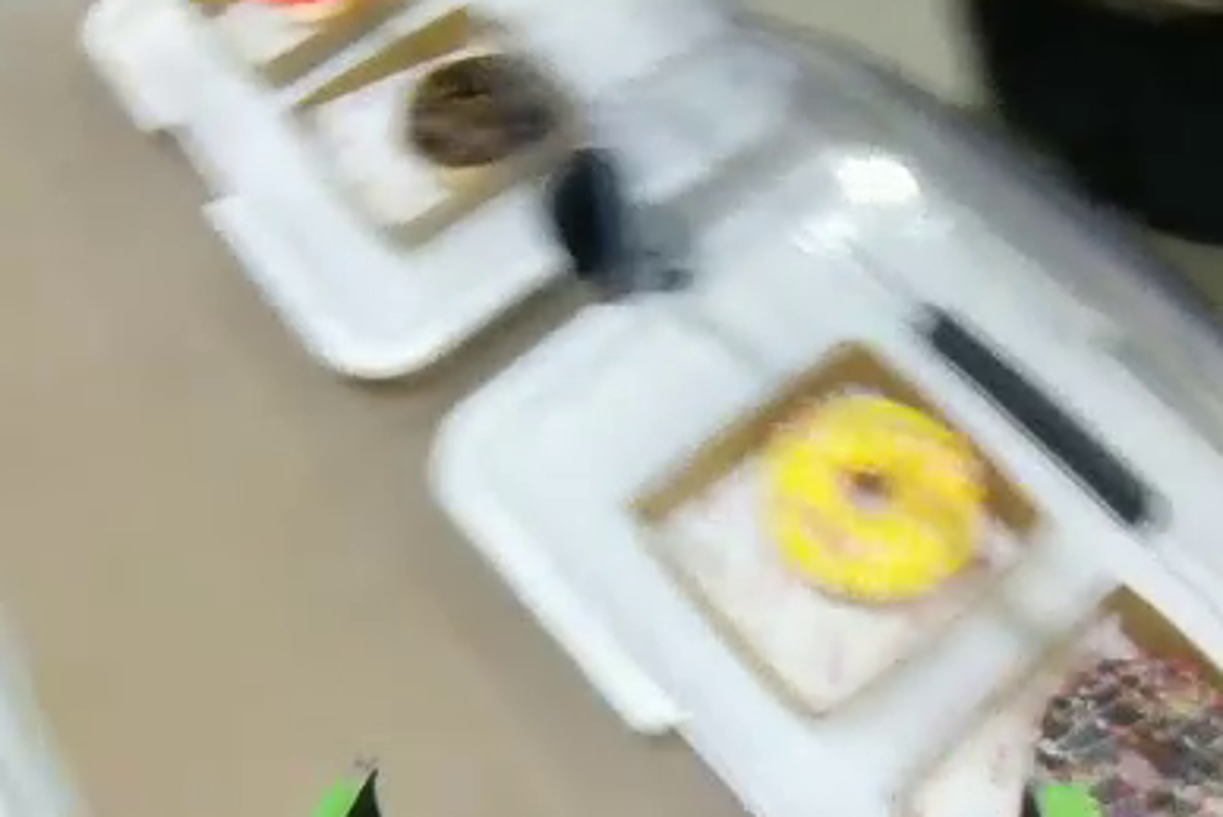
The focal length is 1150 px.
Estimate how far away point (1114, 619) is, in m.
0.47
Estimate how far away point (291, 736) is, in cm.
50.9
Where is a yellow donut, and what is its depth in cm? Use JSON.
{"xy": [877, 490], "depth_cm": 49.8}
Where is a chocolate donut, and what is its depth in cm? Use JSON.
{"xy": [486, 108], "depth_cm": 62.7}
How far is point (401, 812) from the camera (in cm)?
48.8
